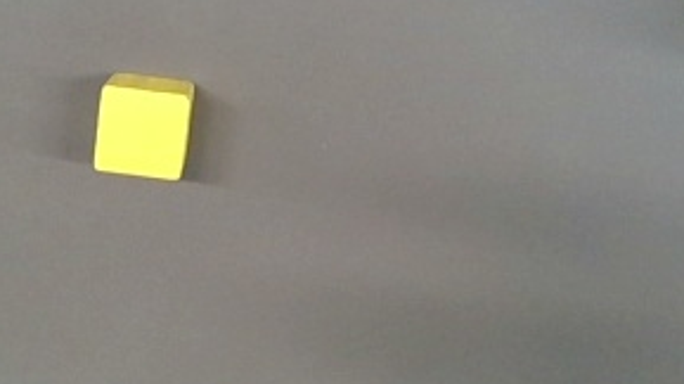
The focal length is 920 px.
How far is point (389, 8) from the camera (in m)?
0.546
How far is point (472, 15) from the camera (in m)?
0.545
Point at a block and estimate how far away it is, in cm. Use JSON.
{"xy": [143, 129], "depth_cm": 51.3}
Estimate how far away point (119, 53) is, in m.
0.554
